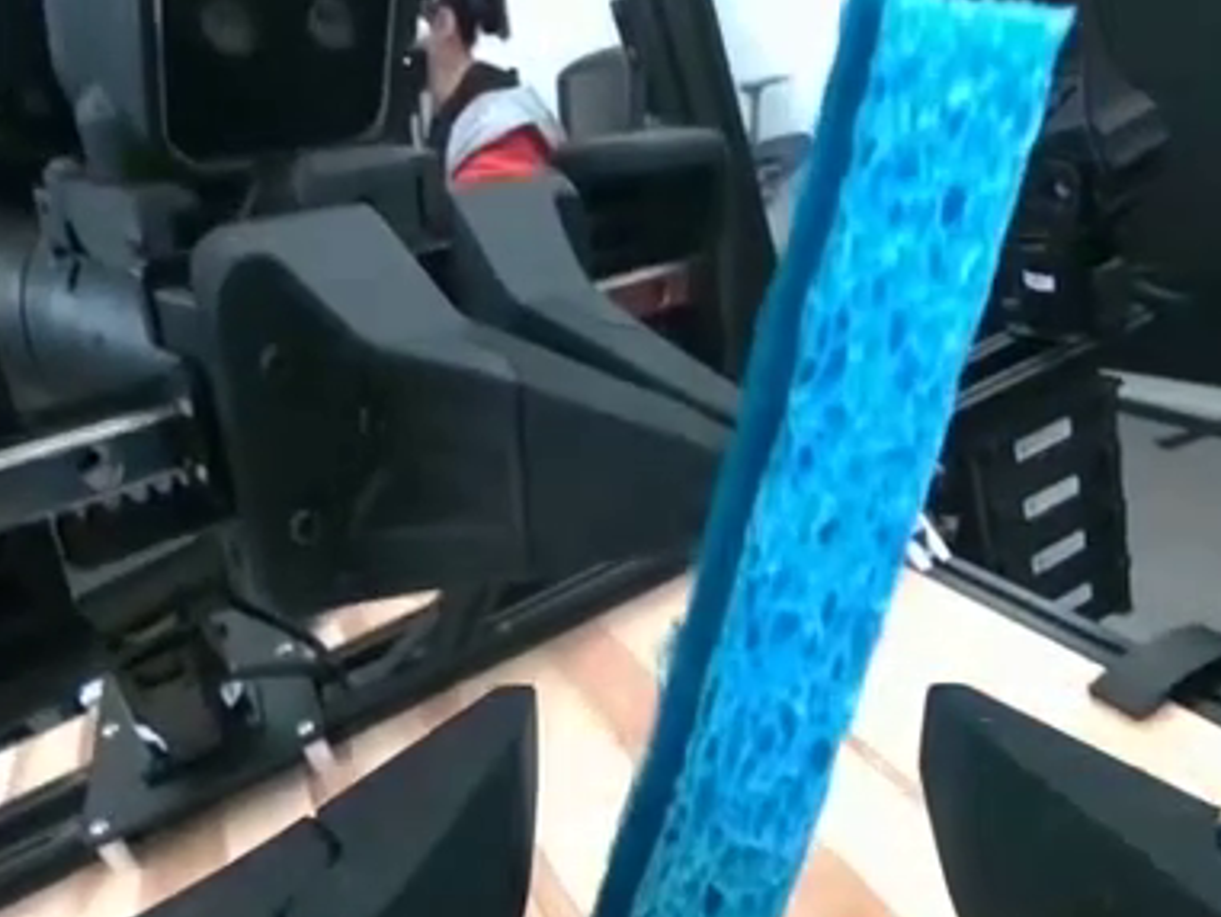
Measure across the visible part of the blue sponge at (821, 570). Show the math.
Physical span ≈ 1.6 cm
Opposite edges: (708, 538), (892, 591)
Span in pixels = √((892 - 708)² + (591 - 538)²) = 191 px
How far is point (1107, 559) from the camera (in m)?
0.726
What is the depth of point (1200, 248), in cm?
230.4
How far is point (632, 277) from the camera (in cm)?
23.6
